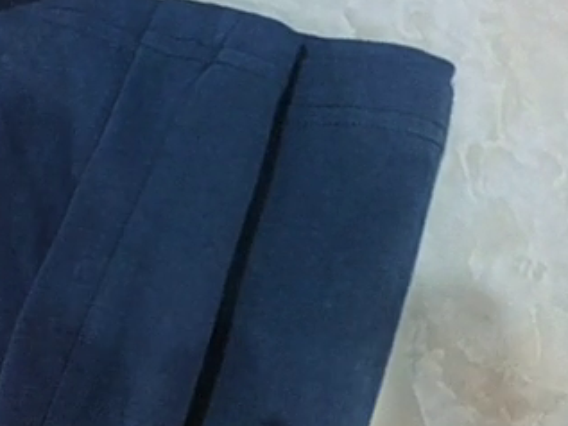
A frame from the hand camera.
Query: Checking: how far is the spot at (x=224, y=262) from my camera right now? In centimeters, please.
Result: 18.6 cm
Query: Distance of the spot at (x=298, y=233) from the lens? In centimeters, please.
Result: 19.1 cm
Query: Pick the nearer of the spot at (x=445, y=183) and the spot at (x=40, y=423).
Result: the spot at (x=40, y=423)
